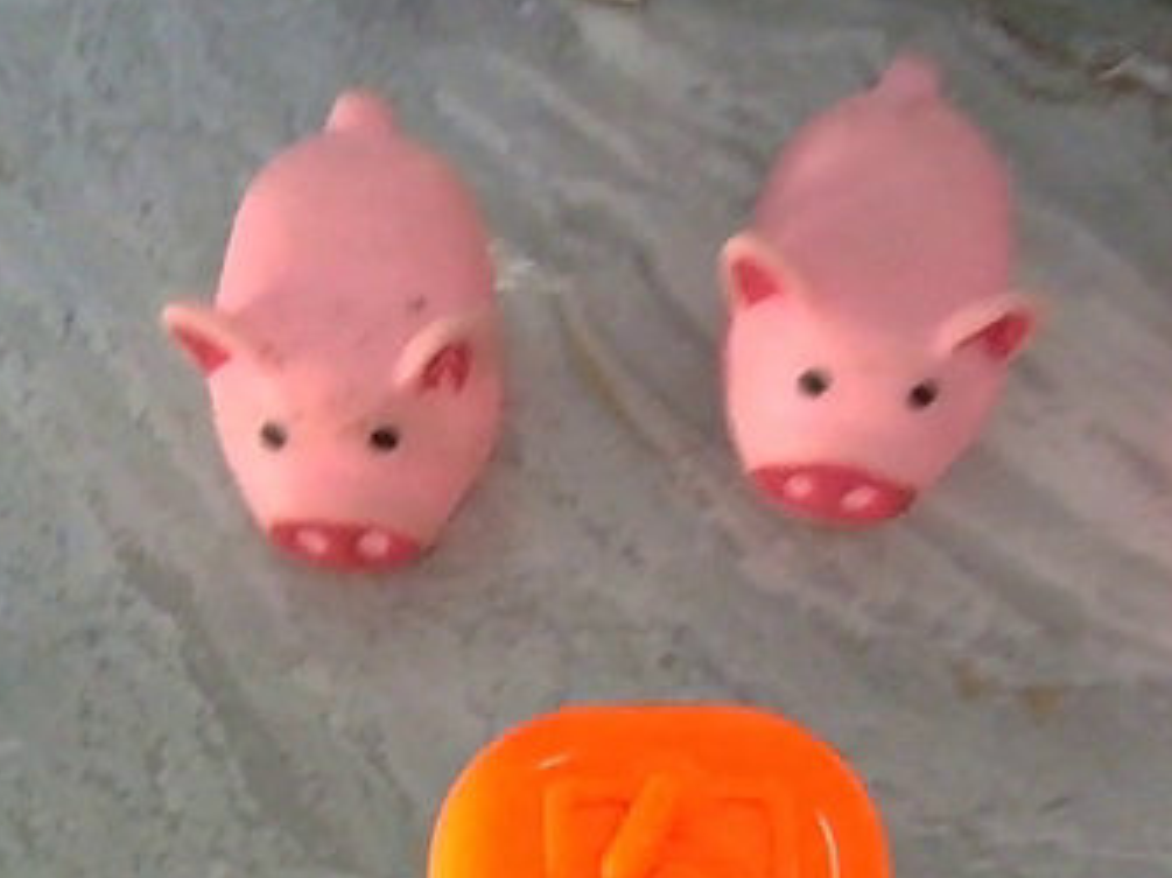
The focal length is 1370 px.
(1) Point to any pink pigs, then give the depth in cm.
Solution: (893, 313), 13.8 centimeters
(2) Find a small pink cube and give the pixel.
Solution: small pink cube not visible
